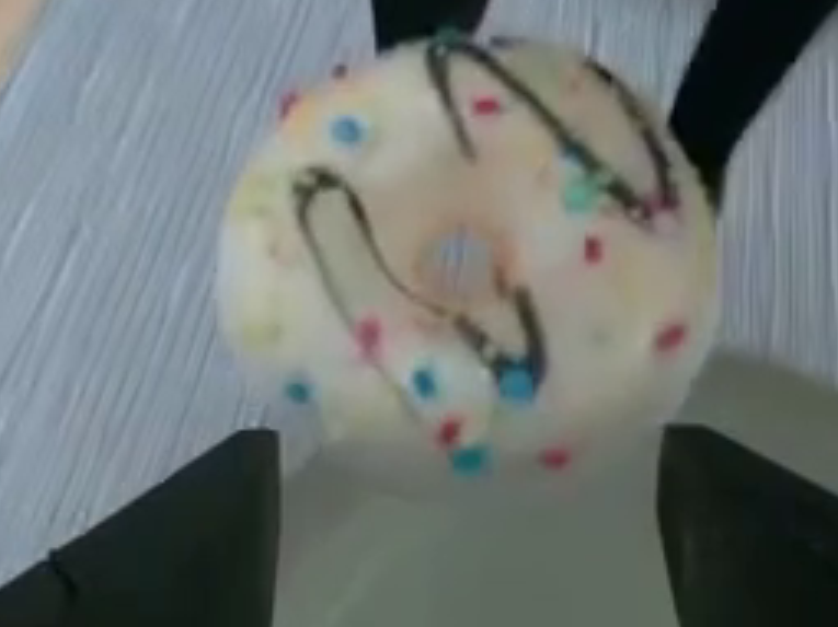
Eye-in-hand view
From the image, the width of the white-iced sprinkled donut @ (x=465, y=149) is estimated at 1.8 inches.
